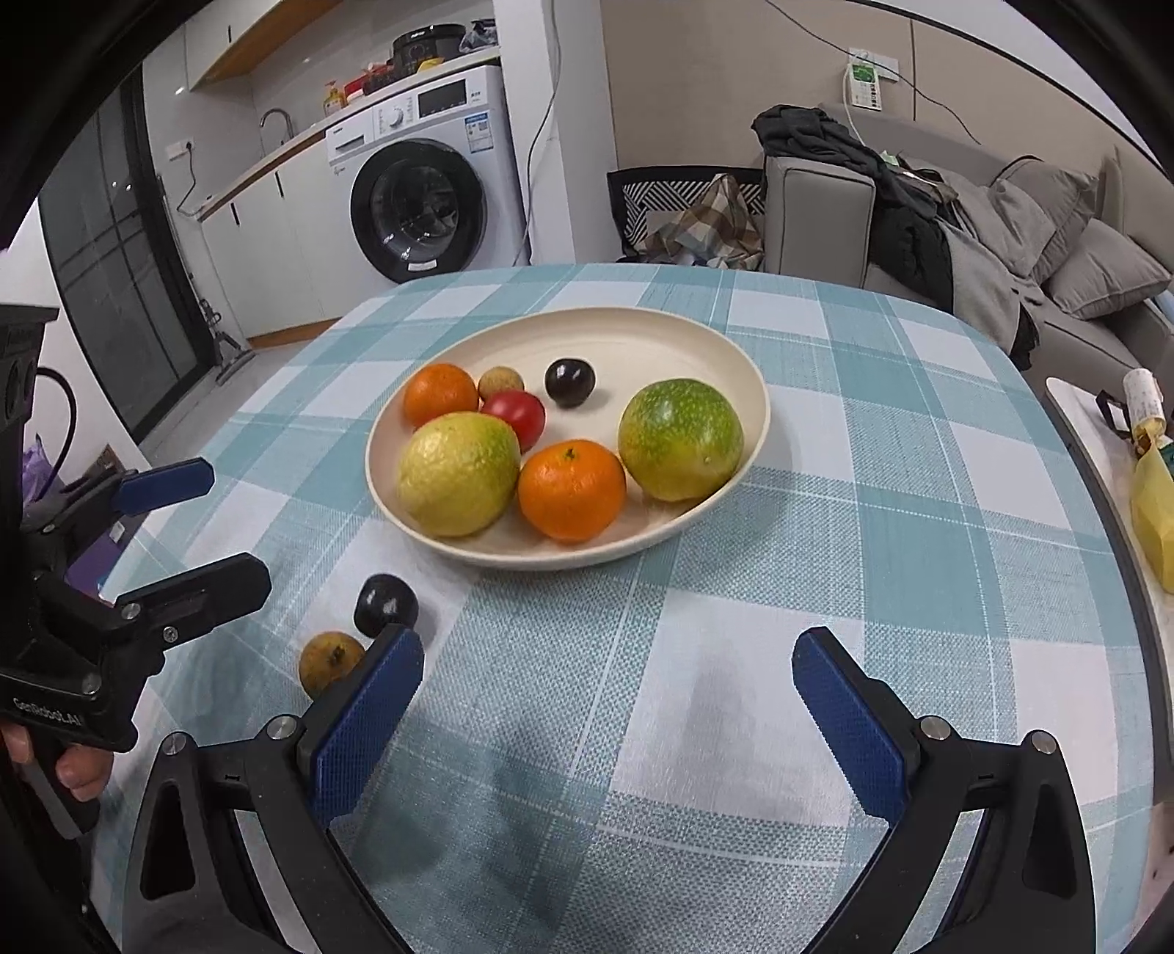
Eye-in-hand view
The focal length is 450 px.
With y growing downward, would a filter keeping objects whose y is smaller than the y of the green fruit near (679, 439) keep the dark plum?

No.

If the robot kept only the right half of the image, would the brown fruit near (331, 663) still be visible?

No.

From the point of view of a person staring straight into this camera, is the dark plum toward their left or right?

Right.

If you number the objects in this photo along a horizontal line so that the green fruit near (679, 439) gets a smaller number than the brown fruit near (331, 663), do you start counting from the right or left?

Right.

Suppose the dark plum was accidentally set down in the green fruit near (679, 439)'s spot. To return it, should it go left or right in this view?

Left.

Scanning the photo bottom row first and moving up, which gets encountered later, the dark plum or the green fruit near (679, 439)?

The green fruit.

